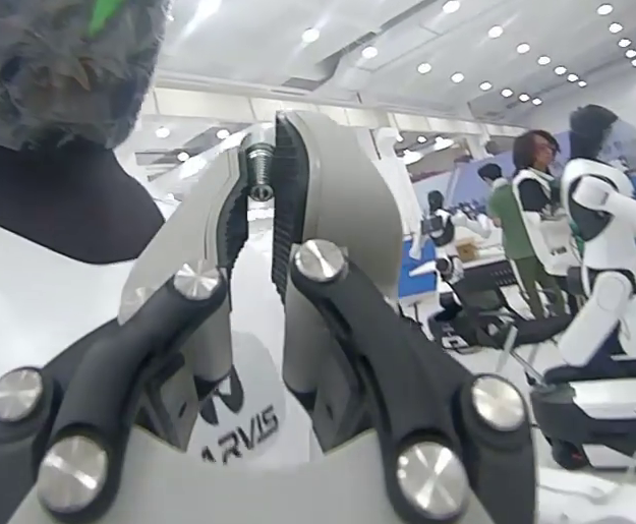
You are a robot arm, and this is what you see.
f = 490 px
(1) I need to know which is nearer the camera, pixel 42,249 or the small silver threaded bolt at 261,161.
Solution: The small silver threaded bolt at 261,161.
(2) How far is it from pixel 42,249 over to the small silver threaded bolt at 261,161 in feet?
Solution: 0.6 feet.
(3) What's the 3D distance pixel 335,75 to pixel 92,274 in feet?
Solution: 23.4 feet.
(4) What depth would a depth sensor at the camera report for pixel 101,151 in feet?
Solution: 1.0 feet.
(5) How far into the scene is pixel 92,274, counting from the camera in feet?
Solution: 0.8 feet.
(6) What's the distance to pixel 335,75 from the camera position in feet?
Solution: 22.4 feet.
